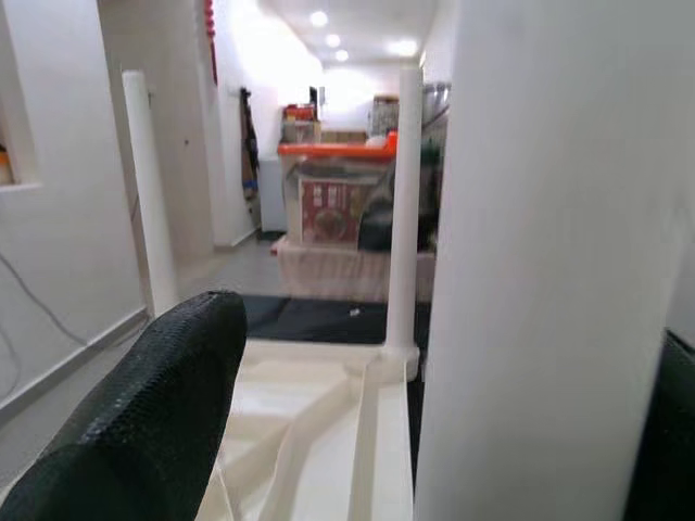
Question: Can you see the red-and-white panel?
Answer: yes

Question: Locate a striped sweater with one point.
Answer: not in view

